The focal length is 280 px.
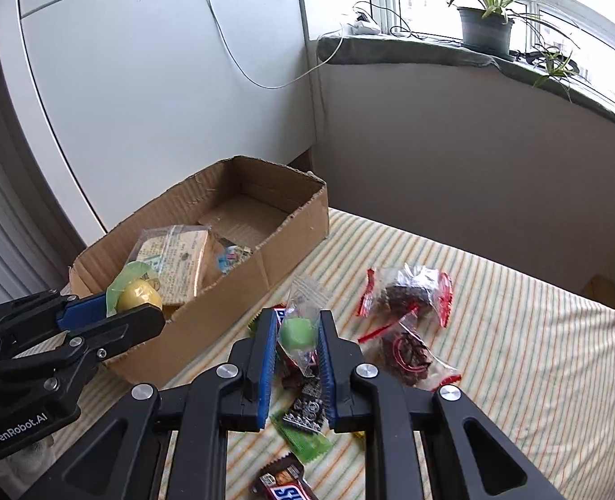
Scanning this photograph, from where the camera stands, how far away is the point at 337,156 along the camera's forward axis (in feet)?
2.584

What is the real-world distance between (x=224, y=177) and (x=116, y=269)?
0.188 metres

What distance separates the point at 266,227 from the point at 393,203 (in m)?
0.556

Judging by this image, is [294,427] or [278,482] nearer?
[278,482]

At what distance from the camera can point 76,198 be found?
0.284 m

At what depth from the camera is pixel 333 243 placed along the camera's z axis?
30.2cm

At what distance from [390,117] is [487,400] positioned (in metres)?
0.640

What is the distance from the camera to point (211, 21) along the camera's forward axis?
0.349 metres

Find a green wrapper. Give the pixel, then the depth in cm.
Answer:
(304, 442), 16.1 cm

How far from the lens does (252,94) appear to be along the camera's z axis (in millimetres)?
519

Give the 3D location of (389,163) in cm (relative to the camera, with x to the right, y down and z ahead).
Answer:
(22.4, -23.3, 70.1)

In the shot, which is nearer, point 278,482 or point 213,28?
point 278,482

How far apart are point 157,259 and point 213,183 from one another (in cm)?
14.5

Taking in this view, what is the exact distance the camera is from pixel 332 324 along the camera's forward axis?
108 mm

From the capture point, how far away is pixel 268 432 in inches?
6.68

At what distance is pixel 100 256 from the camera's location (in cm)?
25.4

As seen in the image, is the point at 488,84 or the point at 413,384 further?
the point at 488,84

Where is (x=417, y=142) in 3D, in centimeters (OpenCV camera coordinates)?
(27.8, -26.7, 61.4)
